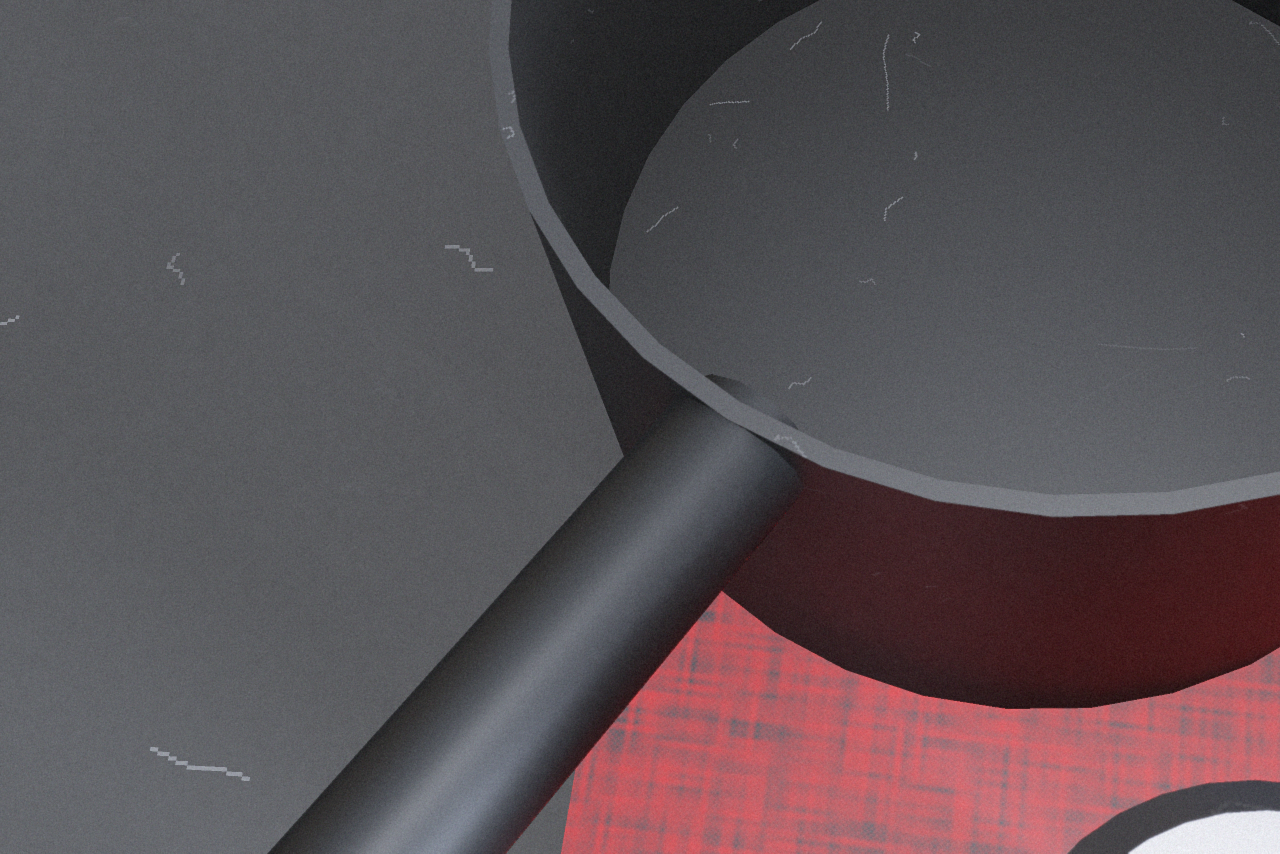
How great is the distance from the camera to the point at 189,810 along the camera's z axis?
12.78 inches

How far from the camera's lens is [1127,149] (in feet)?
1.162

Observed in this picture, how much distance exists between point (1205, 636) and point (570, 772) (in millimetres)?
113

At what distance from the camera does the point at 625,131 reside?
0.350 metres

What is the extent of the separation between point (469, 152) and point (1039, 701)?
163 millimetres

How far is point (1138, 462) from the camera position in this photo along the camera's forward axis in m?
0.326

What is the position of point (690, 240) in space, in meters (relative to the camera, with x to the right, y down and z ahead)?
(0.010, -0.037, 0.357)

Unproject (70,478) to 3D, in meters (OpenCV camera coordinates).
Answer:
(-0.113, 0.010, 0.357)

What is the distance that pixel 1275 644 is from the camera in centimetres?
30.7

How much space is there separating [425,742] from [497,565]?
0.124 metres

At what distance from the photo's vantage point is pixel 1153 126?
356 millimetres

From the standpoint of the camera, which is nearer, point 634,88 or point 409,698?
point 409,698

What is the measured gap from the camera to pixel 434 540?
0.341 m

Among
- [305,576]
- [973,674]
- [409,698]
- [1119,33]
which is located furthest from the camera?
[1119,33]

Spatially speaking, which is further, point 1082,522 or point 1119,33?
point 1119,33

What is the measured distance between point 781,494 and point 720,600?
9.1cm

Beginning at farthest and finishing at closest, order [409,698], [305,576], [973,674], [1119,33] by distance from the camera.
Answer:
[1119,33] → [305,576] → [973,674] → [409,698]

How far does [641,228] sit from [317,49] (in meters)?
0.090

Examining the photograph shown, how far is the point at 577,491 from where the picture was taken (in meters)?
0.342

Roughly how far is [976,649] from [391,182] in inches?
6.47

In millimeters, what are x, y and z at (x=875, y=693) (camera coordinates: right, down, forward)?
(42, 47, 318)

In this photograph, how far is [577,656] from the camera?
0.221 metres

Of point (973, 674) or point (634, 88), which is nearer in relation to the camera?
point (973, 674)
